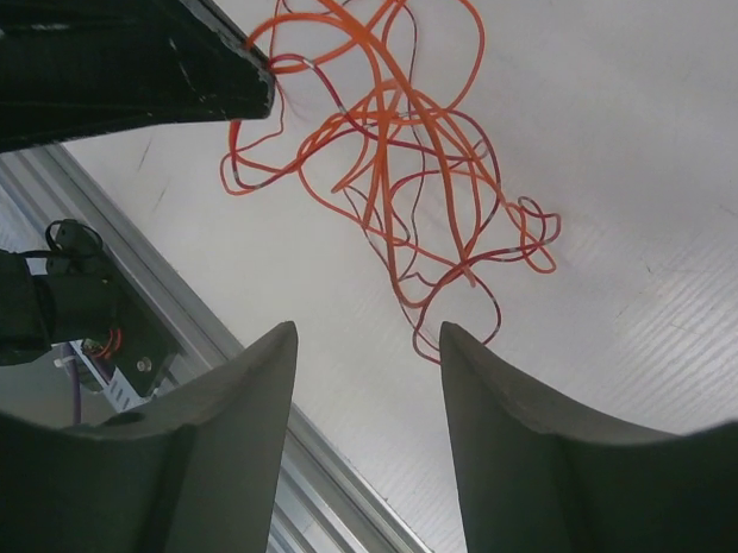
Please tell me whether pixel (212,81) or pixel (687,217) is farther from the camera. Pixel (687,217)
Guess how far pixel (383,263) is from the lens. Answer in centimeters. 31.4 centimetres
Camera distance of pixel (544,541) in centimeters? 6.6 centimetres
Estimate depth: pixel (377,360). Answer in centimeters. 31.9 centimetres
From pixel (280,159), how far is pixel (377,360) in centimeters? 16.7 centimetres
